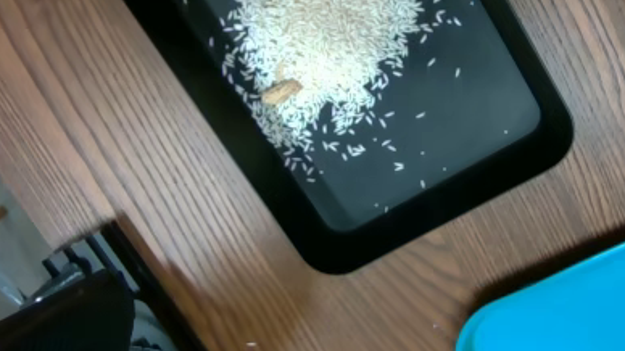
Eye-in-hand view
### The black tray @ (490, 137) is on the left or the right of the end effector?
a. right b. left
a

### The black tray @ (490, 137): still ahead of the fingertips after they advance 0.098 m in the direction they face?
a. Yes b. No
a

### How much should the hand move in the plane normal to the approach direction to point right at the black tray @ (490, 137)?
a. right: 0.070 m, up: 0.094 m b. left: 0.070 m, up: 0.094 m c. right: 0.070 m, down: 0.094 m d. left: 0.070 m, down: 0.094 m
c

